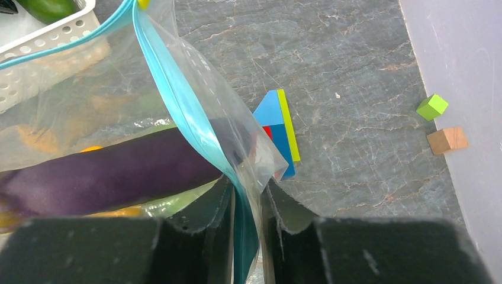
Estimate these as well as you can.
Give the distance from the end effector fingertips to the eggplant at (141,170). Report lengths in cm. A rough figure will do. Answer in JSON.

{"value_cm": 9}

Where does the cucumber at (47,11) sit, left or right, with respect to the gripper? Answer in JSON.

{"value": "left"}

